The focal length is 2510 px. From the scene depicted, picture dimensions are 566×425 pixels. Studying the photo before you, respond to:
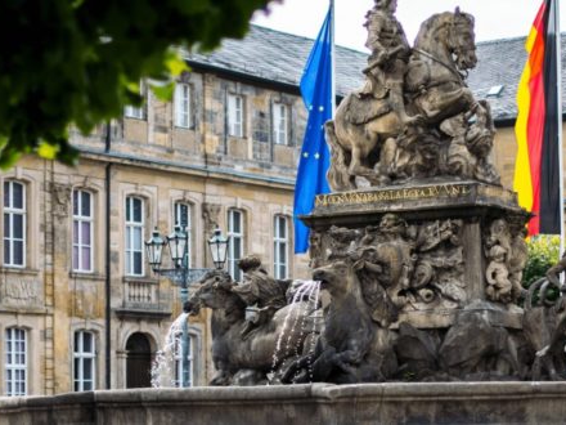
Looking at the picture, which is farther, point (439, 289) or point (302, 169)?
point (302, 169)

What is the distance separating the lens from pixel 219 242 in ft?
121

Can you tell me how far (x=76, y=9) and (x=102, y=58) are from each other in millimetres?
213

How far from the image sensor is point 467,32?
76.3ft

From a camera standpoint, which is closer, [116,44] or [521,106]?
[116,44]

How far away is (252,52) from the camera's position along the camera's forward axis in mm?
63847

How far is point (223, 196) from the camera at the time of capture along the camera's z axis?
62.7m

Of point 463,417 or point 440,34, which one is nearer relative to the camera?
point 463,417

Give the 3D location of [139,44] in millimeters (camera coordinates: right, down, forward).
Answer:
(-539, -631, 9468)

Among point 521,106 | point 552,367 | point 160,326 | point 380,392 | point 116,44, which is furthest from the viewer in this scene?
point 160,326

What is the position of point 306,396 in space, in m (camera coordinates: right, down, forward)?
(0.17, 1.34, 18.33)

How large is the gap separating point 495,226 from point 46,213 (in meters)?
36.0

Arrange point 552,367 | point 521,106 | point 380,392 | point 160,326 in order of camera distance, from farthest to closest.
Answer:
point 160,326 > point 521,106 > point 552,367 > point 380,392

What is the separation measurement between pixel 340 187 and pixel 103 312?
36036 mm

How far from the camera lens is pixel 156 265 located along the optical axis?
3940 centimetres

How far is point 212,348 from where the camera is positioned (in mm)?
22739

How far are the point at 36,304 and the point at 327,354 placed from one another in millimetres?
36860

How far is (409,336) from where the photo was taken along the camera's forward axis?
21824mm

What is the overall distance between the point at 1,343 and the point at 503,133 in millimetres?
19798

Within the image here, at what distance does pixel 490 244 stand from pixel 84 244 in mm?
36863

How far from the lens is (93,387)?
58365 mm

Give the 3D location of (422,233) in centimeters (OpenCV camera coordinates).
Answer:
(125, 19, 2248)

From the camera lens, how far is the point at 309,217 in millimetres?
23219
